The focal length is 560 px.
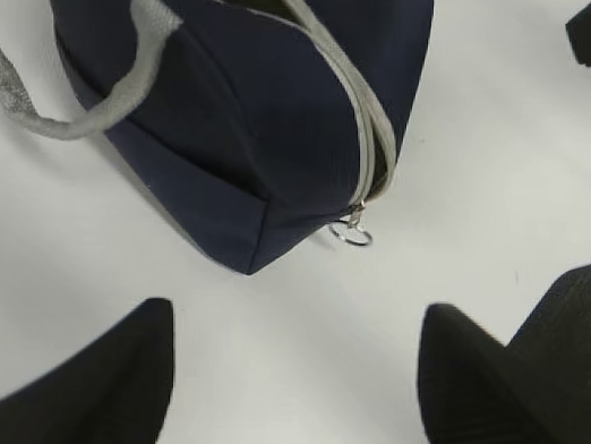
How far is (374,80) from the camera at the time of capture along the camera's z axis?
0.815 ft

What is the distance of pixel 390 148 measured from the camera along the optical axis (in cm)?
26.9

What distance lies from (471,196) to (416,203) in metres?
0.04

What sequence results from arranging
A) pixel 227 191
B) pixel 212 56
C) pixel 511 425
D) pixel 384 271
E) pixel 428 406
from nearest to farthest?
pixel 511 425, pixel 428 406, pixel 212 56, pixel 227 191, pixel 384 271

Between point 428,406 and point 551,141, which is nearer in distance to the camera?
point 428,406

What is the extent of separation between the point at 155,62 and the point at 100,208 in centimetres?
18.7

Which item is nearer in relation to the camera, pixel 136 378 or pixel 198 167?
pixel 136 378

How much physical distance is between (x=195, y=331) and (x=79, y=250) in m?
0.10

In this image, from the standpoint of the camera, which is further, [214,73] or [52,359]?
[52,359]

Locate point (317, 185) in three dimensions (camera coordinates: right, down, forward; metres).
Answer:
(0.011, -0.018, 0.267)

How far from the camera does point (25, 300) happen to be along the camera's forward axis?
36.4 cm

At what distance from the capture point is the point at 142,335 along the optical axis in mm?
96

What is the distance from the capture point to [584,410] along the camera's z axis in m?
0.08

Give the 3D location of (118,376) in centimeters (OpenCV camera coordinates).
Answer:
(-2.7, 2.4, 8.6)

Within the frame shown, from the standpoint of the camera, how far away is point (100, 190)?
39.4 centimetres

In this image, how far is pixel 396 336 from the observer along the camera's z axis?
38.8 cm

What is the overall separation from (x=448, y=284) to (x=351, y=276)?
7.1 cm

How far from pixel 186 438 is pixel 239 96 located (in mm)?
239

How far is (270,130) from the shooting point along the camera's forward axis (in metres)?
0.23

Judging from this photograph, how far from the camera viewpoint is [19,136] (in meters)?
0.40

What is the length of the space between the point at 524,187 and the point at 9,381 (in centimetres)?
39.0

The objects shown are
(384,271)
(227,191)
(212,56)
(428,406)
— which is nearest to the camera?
(428,406)

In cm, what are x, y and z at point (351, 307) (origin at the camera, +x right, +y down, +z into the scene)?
(3.9, 6.0, 39.0)
